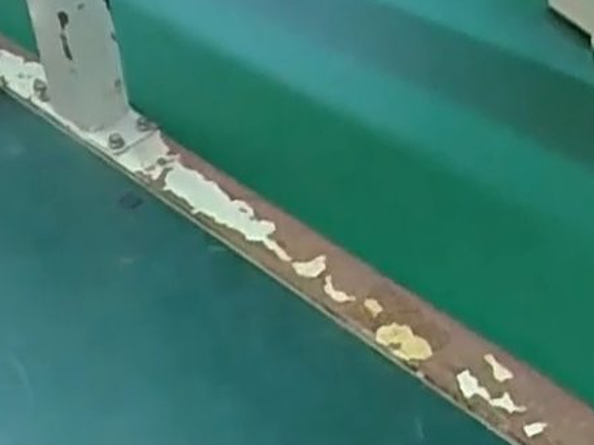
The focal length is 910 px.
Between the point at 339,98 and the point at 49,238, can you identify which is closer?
the point at 49,238

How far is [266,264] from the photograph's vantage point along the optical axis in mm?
525

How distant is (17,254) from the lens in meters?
0.537

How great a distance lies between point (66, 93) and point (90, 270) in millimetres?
156

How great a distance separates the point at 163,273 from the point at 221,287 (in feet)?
0.120

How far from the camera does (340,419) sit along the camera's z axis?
1.443 feet

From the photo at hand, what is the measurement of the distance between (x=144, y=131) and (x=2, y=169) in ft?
0.323

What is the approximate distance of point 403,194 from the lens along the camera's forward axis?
617 millimetres

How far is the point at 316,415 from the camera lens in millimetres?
444

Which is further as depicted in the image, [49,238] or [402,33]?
[402,33]

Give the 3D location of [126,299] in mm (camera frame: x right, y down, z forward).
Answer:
(-95, 43, 506)

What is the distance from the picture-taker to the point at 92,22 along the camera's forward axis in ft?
1.897

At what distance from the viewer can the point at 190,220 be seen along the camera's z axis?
0.551 meters

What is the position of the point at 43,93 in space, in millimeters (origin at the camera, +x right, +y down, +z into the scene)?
(-184, -93, 647)

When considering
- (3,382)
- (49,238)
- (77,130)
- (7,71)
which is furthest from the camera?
(7,71)

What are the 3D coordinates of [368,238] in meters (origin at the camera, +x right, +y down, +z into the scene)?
(0.047, 0.010, 0.619)

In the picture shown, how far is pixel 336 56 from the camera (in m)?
0.739

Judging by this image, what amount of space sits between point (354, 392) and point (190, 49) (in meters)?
0.345

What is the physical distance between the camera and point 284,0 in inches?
30.00

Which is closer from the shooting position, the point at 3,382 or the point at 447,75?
the point at 3,382

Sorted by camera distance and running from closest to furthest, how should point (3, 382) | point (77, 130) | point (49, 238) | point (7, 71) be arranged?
point (3, 382)
point (49, 238)
point (77, 130)
point (7, 71)

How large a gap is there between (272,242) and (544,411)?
179mm

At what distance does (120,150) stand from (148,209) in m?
0.063
